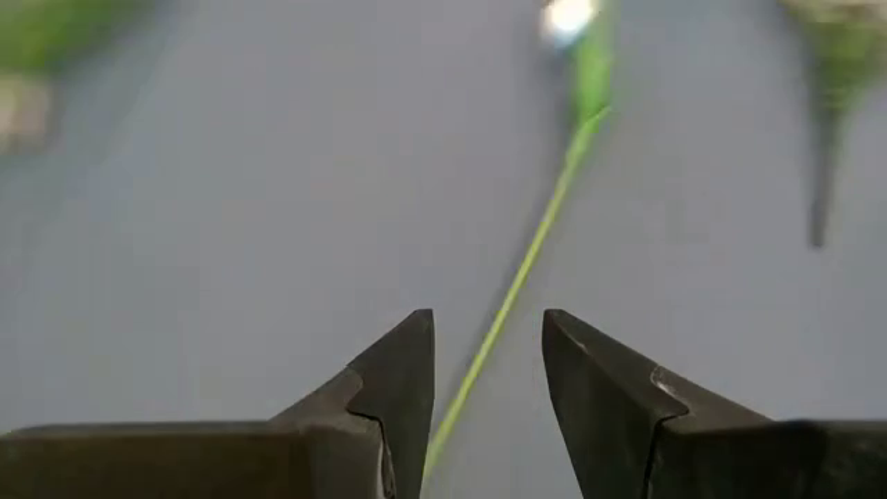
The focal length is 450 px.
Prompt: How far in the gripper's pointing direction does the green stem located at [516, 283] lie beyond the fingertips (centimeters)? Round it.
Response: 12

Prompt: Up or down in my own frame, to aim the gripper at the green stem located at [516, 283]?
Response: down

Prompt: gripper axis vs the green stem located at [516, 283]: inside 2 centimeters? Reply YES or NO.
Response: NO

